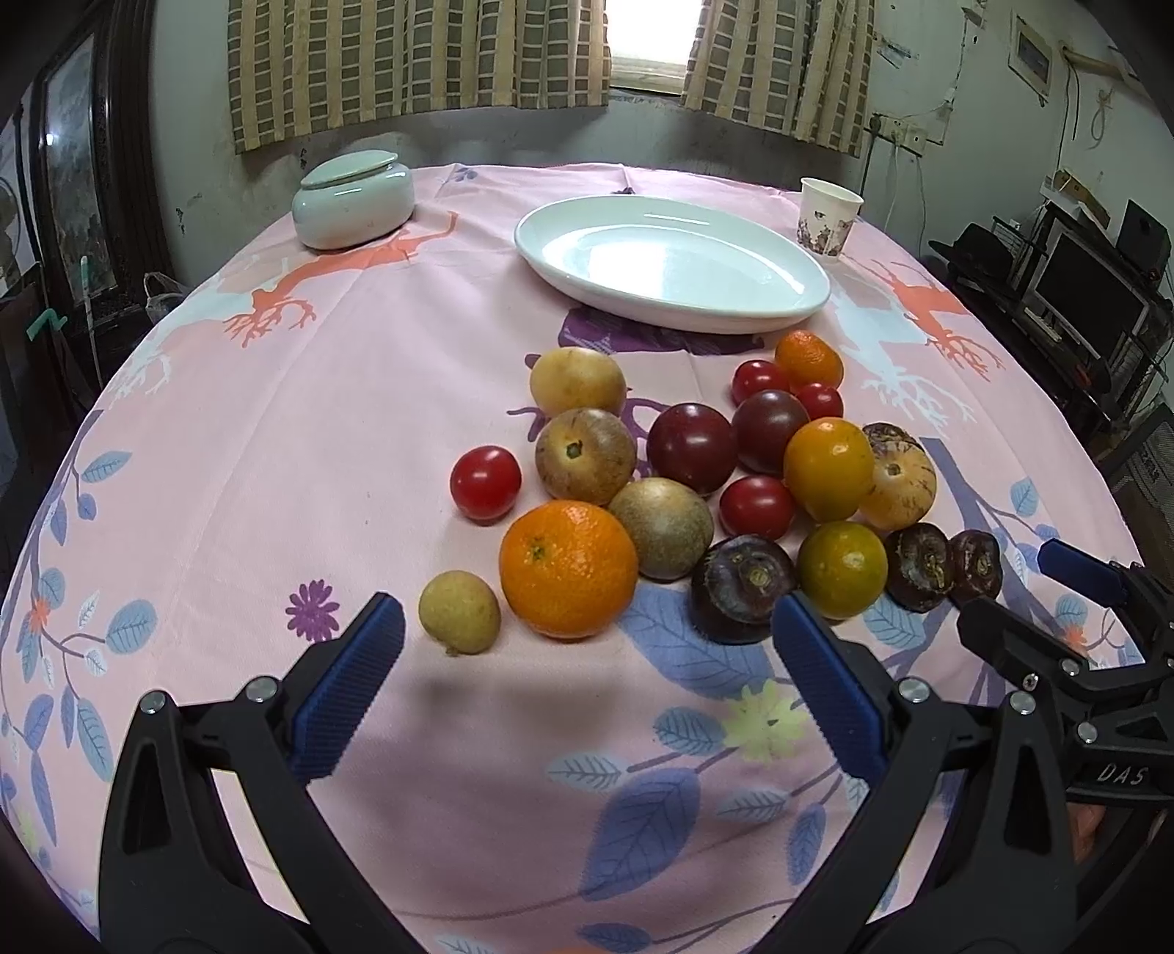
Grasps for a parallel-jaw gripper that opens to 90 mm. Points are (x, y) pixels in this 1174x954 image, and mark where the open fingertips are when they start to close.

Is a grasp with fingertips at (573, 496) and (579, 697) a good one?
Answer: Yes

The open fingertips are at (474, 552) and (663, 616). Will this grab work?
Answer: Yes

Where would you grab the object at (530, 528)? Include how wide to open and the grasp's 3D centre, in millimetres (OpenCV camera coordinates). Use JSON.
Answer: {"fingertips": [[473, 578], [663, 592]], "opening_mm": 68, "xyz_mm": [-6, 43, 153]}

